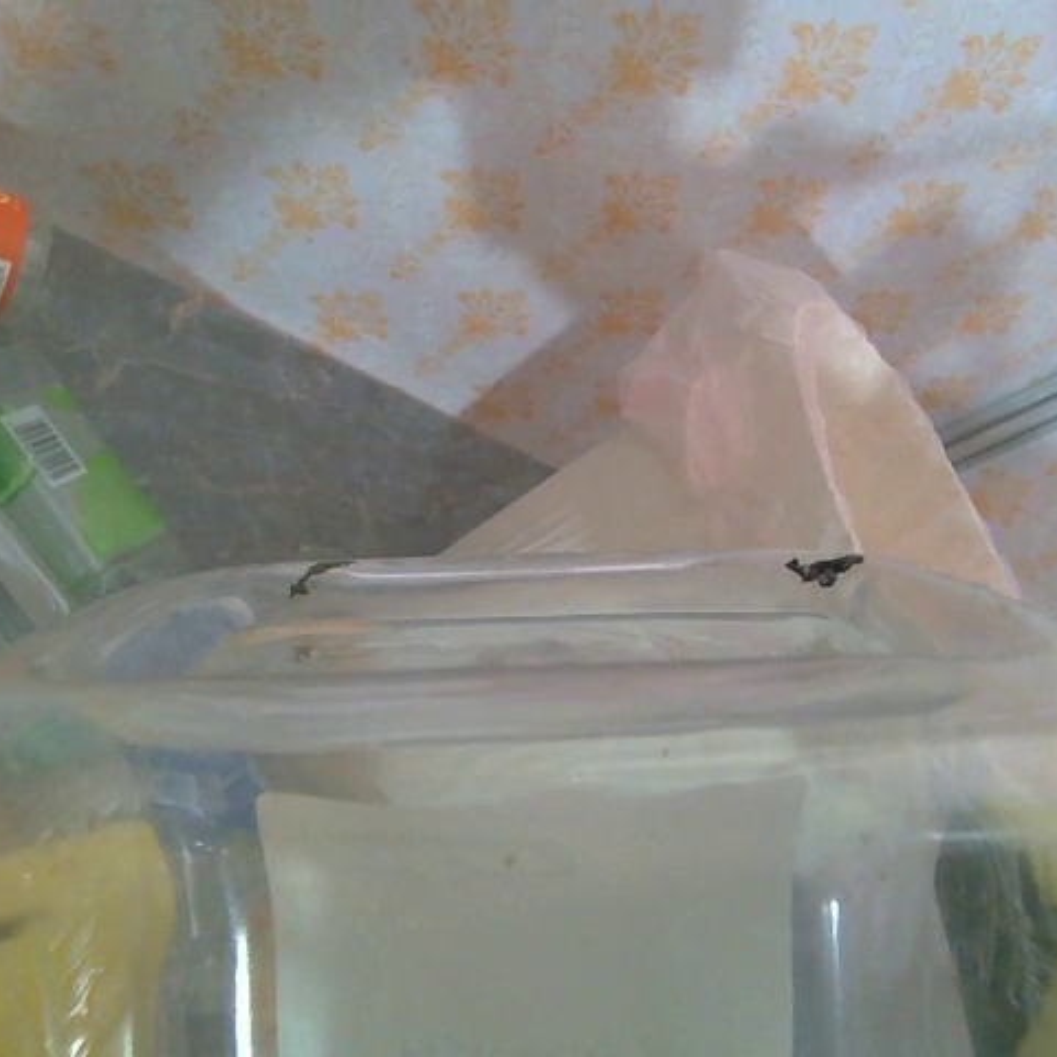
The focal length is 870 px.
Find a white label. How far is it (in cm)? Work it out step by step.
Pixel: (31, 430)
Opposite edges: (18, 411), (70, 481)
Apparent size = √((70 - 18)² + (481 - 411)²) = 87 px
Actual size ≈ 3.4 cm
Distance = focal length × actual size / apparent size = 870 × 3.4 / 87 = 34.0 cm
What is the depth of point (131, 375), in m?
0.462
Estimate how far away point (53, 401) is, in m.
0.357
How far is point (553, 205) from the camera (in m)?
0.513
